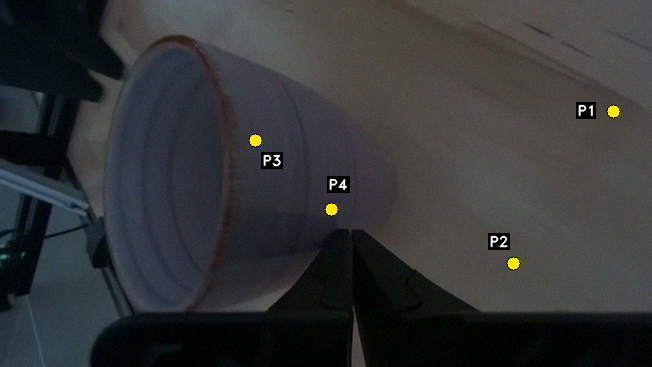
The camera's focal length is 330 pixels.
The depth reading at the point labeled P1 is 117 mm.
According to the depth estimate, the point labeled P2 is 134 mm from the camera.
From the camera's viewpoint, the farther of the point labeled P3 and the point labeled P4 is the point labeled P4.
